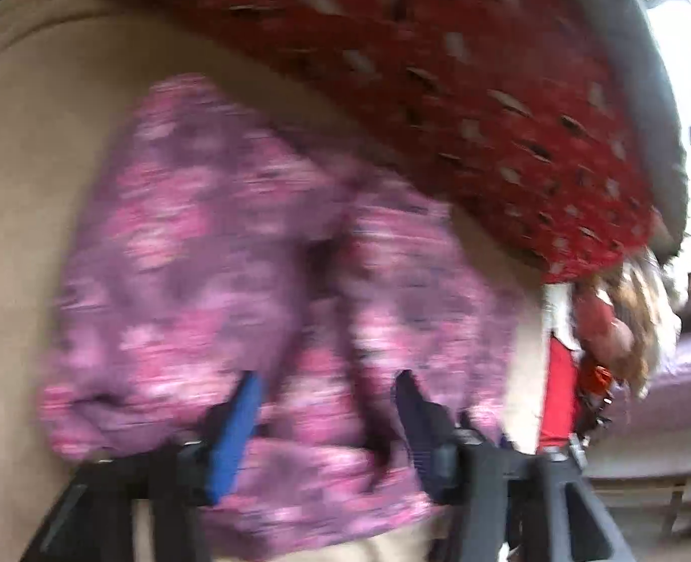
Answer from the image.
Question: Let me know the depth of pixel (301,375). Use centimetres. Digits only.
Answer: 19.4

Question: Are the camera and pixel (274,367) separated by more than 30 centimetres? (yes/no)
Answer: no

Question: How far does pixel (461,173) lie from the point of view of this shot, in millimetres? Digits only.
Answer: 395

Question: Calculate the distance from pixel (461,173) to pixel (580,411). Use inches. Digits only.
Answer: 36.1

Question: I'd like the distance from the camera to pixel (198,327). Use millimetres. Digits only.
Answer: 160

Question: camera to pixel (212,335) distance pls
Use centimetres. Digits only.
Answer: 16.5

